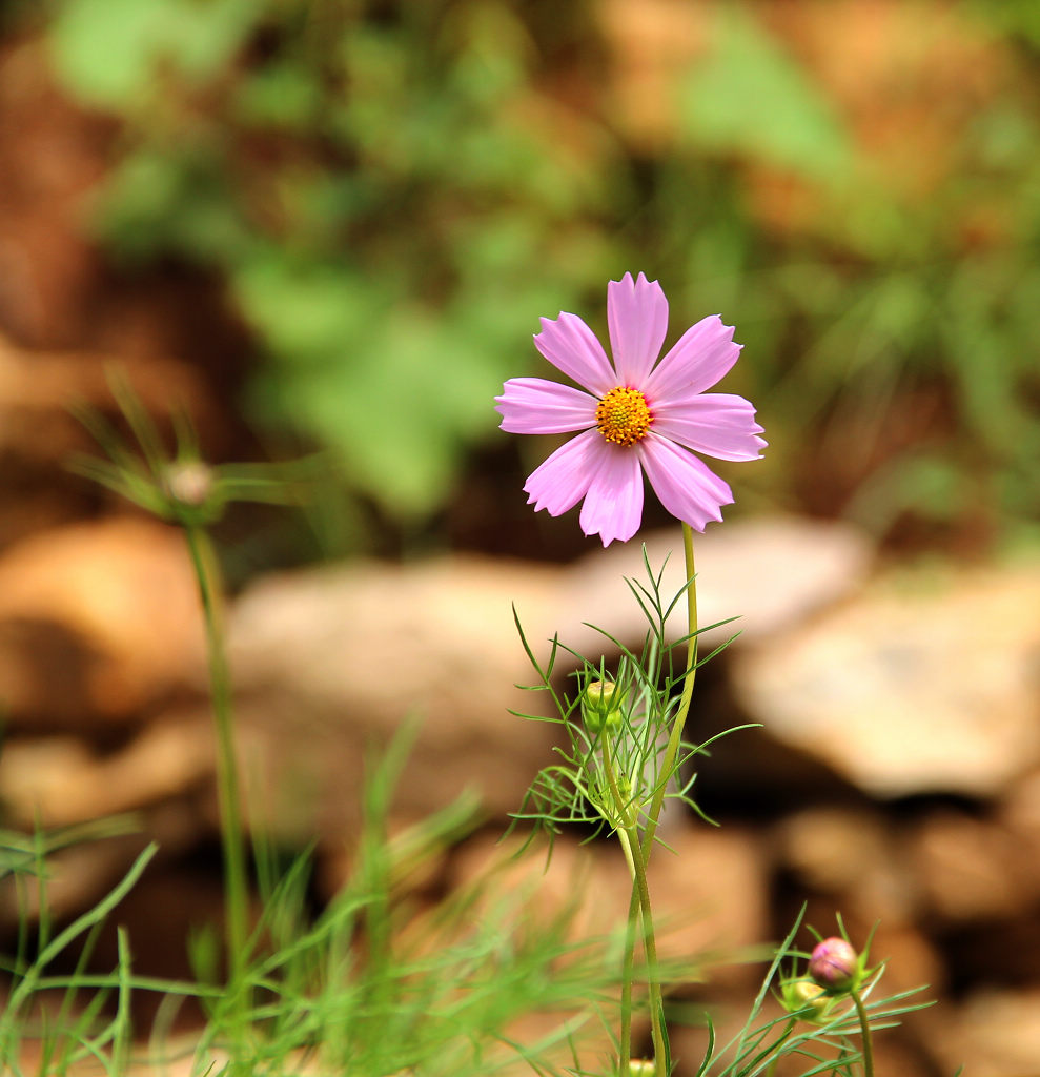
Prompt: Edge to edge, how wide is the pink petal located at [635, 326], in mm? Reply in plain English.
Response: The estimated width of the pink petal located at [635, 326] is 14 mm.

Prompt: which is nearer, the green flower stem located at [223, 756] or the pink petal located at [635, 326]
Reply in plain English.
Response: Between the pink petal located at [635, 326] and the green flower stem located at [223, 756], the nearer to the camera turns out to be the pink petal.

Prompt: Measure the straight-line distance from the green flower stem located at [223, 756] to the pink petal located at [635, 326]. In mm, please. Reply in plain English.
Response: From the green flower stem located at [223, 756] to the pink petal located at [635, 326] it is 198 mm.

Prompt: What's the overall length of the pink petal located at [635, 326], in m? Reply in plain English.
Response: End to end, the pink petal located at [635, 326] spans about 0.026 m.

